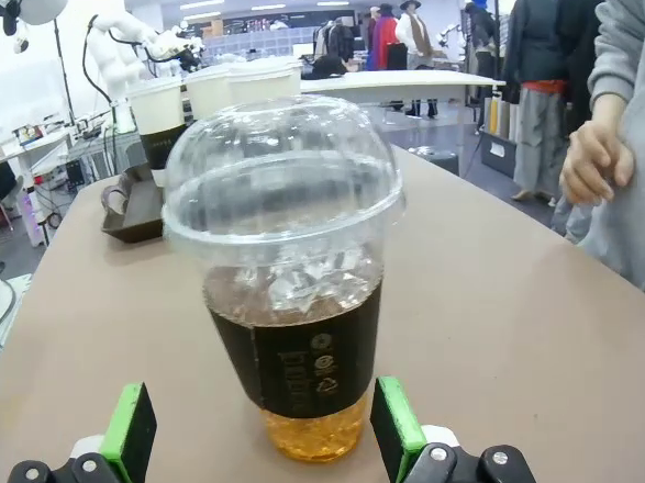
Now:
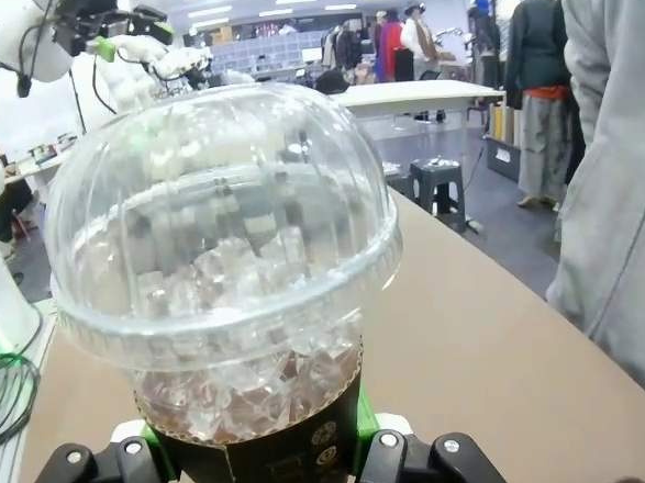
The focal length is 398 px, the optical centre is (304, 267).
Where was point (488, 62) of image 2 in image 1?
[483, 57]
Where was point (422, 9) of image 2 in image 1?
[418, 4]
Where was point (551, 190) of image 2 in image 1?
[546, 184]
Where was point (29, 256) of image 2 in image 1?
[12, 246]
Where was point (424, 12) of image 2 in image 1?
[419, 7]
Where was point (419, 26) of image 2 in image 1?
[414, 21]
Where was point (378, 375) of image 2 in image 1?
[439, 342]
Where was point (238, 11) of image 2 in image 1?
[230, 5]
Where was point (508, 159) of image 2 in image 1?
[502, 154]
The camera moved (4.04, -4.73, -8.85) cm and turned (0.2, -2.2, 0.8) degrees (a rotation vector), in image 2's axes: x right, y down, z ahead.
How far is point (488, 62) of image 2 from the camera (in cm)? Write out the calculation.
Same point in image 1: (483, 57)
Lens distortion: too large to triangulate
Estimated depth ≈ 369.6 cm
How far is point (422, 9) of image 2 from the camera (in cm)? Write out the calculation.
Same point in image 1: (418, 4)
Lens distortion: too large to triangulate
Estimated depth ≈ 455.8 cm
